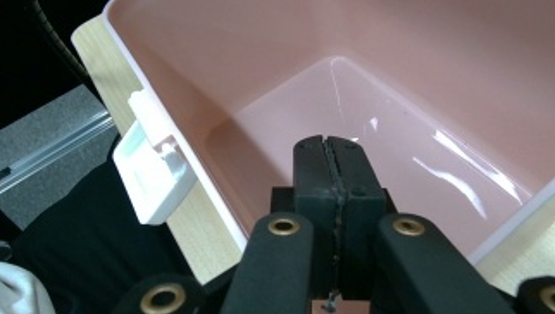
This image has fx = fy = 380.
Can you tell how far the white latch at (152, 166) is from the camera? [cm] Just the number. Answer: 15.1
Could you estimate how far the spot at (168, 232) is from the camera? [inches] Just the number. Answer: 13.5
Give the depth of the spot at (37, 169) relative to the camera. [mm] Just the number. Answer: 1247
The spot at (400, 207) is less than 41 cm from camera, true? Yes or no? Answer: Yes.
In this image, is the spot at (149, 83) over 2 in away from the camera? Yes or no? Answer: Yes.
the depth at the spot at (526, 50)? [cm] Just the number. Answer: 16.7
